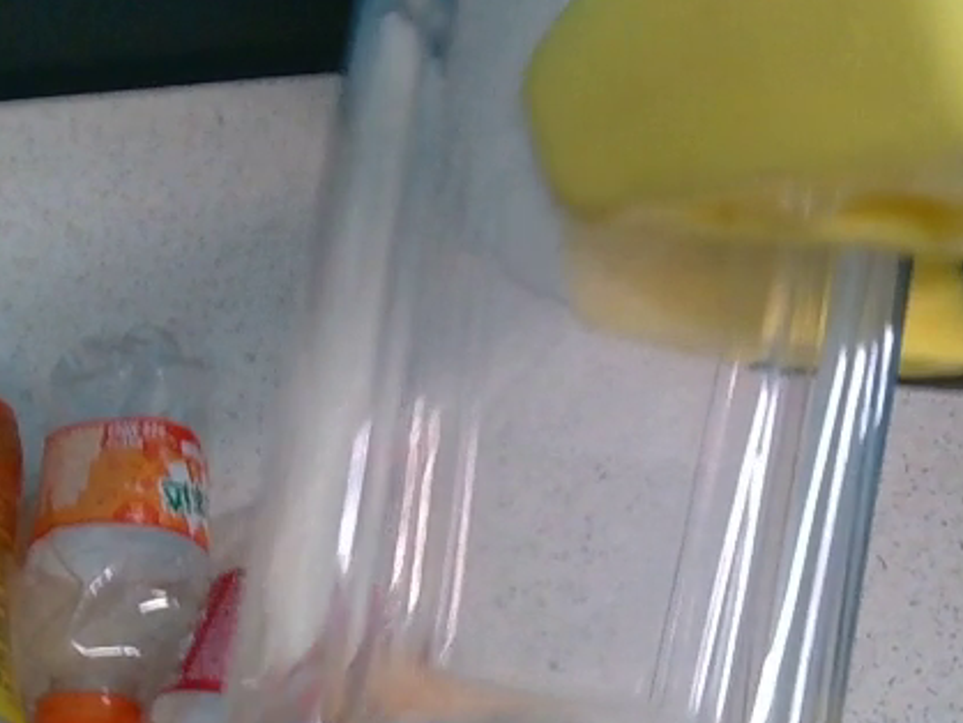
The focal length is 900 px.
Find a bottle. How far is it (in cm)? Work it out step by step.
Position in the image: (114, 579)
Edges: (35, 529), (208, 557)
Span in the image = √((208 − 35)² + (557 − 529)²) = 175 px
Actual span ≈ 5.5 cm
Distance = focal length × actual span ÷ span in the image = 900 × 5.5 ÷ 175 = 28.3 cm
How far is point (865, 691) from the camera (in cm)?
39.5
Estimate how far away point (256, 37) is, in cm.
56.0
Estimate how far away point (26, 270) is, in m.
0.412
